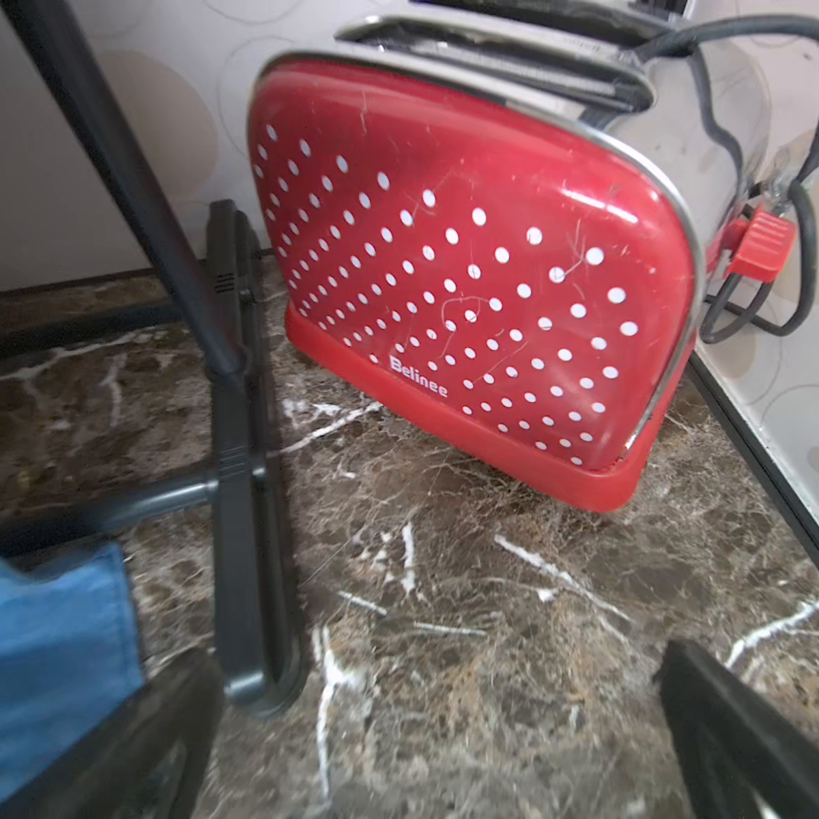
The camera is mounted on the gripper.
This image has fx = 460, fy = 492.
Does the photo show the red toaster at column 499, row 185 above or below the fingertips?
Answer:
above
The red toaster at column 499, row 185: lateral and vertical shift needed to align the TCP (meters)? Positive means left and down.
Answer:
[-0.021, -0.080]
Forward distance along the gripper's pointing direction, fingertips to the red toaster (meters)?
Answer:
0.128
